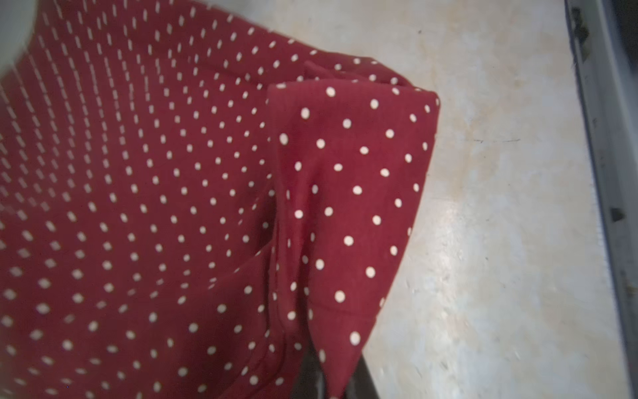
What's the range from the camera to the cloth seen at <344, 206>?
approximately 81 mm
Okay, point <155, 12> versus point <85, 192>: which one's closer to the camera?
point <85, 192>
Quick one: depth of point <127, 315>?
approximately 111 mm
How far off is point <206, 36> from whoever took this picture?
approximately 156 mm
